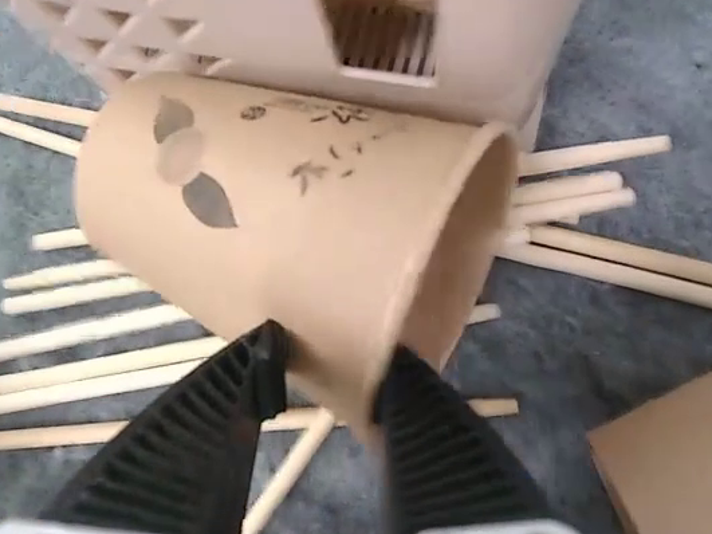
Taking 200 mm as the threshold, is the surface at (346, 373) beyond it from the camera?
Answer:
no
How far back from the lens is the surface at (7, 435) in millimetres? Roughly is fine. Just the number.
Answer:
183
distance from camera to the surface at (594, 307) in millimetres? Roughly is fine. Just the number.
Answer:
174
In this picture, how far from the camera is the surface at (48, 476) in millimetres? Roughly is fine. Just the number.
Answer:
182
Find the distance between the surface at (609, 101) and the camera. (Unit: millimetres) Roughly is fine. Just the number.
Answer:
185
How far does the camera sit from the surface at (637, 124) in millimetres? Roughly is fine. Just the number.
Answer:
183
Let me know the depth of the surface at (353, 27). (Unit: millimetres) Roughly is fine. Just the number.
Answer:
131
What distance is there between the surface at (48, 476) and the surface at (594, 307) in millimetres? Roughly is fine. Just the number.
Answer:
168
